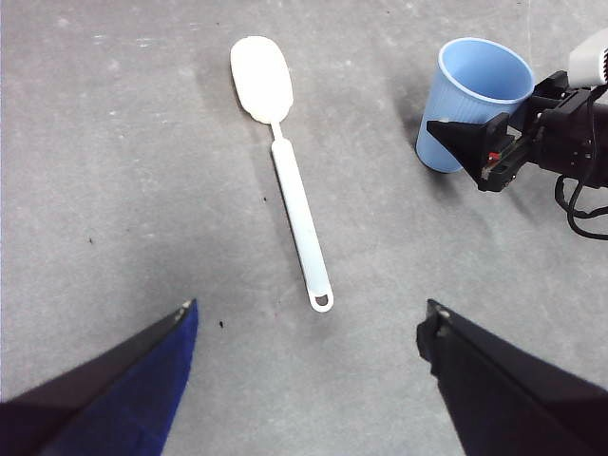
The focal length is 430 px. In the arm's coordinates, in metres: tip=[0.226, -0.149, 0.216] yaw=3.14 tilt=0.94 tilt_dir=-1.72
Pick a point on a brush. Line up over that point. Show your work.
Brush: at (295, 199)
Where the gripper would land: (256, 423)
Gap right in the picture ≈ 0.022 m
Gap up in the picture ≈ 0.178 m
Picture right, in the arm's axes = (cos(yaw), sin(yaw)) = (cos(3.14), sin(3.14)) = (-1.000, 0.002)
Picture up, in the arm's axes = (-sin(yaw), cos(yaw)) = (-0.002, -1.000)
Move = gap right × picture right + gap up × picture up = 0.022 × (-1.000, 0.002) + 0.178 × (-0.002, -1.000) = (-0.022, -0.178) m
Target = tip + move = (0.226, -0.149) + (-0.022, -0.178) = (0.204, -0.327) m
Distance to move = √((-0.022)² + (-0.178)²) = 0.179 m
Lined up already (within 0.02 m)? 0.179 ≥ 0.02, so no
